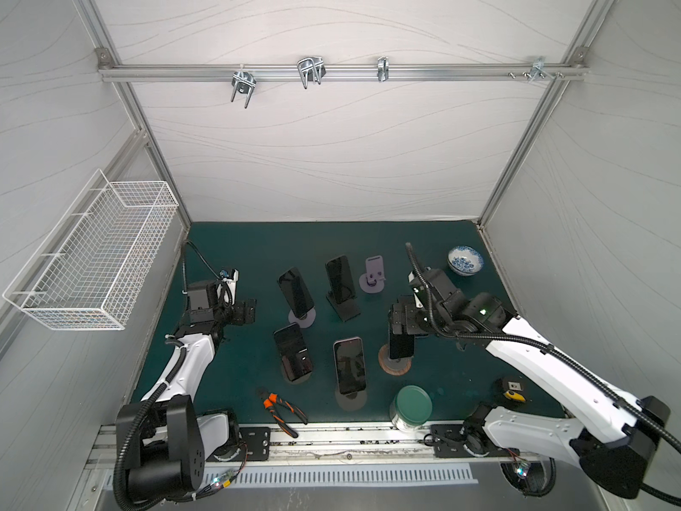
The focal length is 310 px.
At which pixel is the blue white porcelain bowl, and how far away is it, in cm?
(463, 260), 111.0 cm
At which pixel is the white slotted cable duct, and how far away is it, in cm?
(415, 473), 72.1 cm
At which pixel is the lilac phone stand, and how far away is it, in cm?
(373, 281), 100.7 cm
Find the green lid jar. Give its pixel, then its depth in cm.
(411, 404), 71.4 cm
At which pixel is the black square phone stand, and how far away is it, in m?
(346, 307), 0.993 m
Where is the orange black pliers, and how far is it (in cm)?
(271, 400), 81.0 cm
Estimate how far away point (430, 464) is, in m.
0.733
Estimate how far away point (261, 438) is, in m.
0.757
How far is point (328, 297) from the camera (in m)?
1.023
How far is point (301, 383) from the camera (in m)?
0.847
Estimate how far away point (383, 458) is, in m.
0.739
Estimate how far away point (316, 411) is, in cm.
79.3
